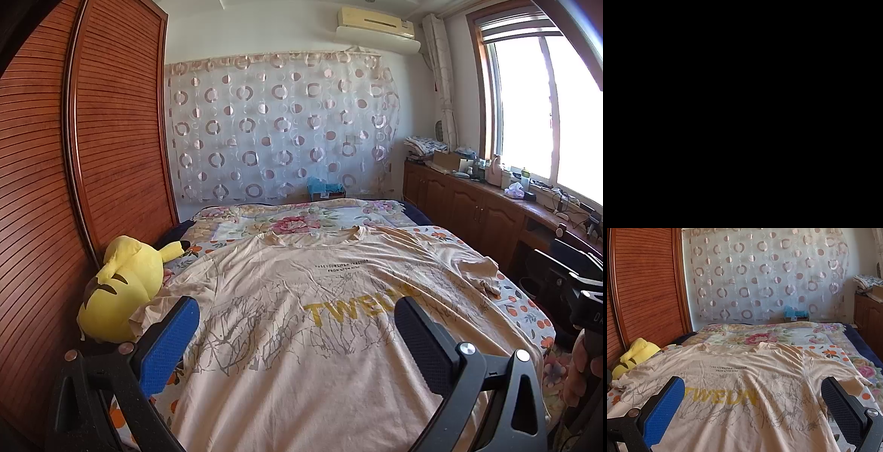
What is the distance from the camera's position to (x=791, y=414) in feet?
0.871

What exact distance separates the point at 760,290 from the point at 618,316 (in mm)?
1728

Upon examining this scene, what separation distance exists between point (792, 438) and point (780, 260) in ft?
6.804

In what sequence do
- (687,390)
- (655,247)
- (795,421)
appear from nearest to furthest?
(795,421)
(687,390)
(655,247)

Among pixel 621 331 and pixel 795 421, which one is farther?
pixel 621 331

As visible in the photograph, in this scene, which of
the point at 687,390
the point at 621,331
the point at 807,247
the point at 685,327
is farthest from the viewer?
the point at 807,247

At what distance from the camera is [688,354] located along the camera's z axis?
53.3cm

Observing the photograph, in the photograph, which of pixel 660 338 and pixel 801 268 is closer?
pixel 660 338

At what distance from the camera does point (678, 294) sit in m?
1.346

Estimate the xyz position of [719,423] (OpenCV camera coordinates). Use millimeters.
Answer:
(-46, 150, 263)

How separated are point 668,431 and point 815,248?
2.238 meters

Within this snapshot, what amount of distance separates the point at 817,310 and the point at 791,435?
2060 mm

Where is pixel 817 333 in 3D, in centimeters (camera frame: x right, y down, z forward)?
(59.3, -4.6, 125.7)

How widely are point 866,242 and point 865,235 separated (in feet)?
0.329

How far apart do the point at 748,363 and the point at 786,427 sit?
23.5 centimetres

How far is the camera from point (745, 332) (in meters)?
1.444

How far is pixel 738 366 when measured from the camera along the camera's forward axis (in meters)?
0.441

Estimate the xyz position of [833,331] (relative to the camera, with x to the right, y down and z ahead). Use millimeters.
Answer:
(762, -67, 1269)

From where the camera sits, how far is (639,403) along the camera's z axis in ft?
1.011

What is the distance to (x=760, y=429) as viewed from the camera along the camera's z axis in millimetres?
244

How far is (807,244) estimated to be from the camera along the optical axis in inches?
67.43

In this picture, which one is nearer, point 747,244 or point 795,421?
point 795,421

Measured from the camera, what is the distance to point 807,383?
1.109 ft
